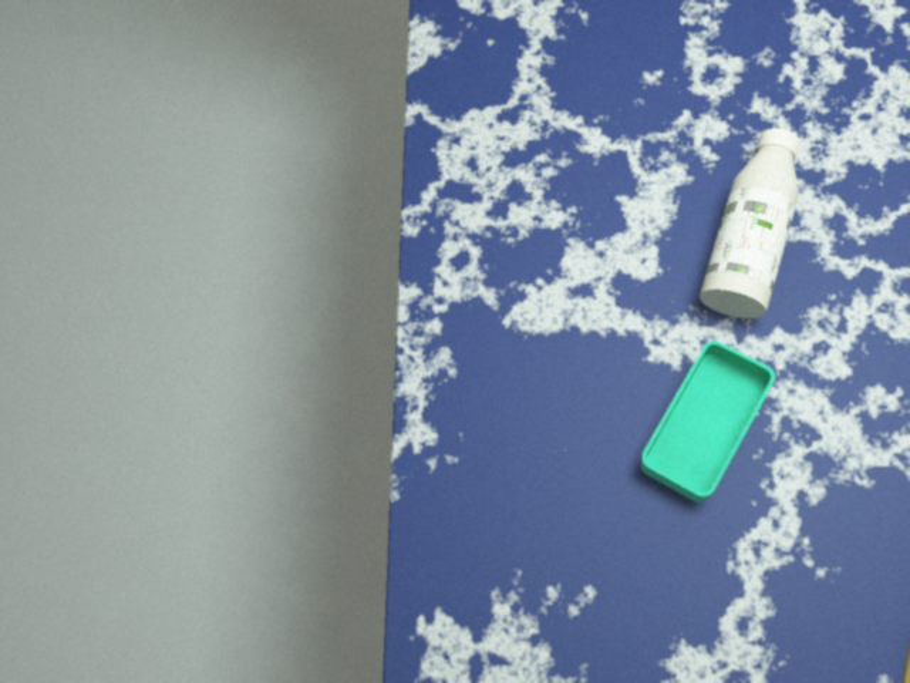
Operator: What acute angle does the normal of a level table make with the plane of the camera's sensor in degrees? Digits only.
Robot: 70
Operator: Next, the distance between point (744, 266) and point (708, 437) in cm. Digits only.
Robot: 13
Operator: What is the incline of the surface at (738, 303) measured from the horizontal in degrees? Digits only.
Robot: 90
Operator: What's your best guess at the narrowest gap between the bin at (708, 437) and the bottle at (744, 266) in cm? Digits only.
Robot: 3
